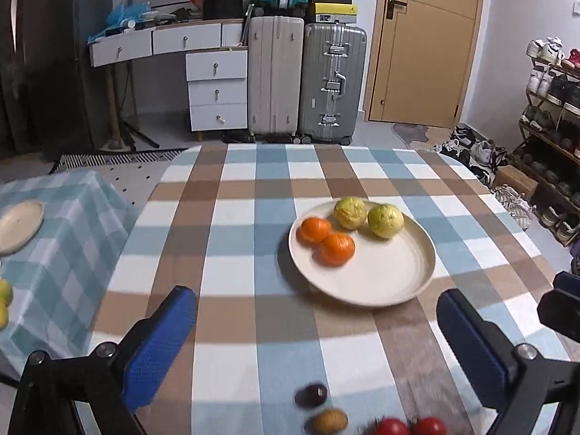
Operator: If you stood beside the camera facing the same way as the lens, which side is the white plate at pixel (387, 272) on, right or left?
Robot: right
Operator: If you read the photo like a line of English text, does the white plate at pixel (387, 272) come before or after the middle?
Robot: after
